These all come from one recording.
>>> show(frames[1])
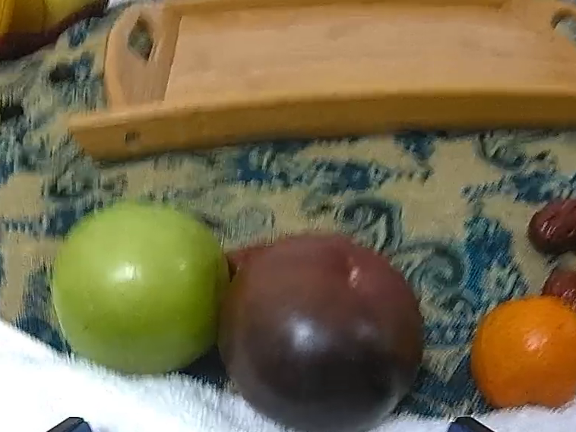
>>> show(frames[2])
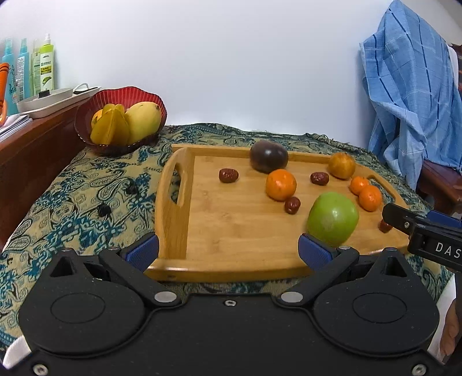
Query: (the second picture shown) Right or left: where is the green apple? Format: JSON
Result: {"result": "right"}
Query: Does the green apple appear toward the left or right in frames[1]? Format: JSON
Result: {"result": "left"}
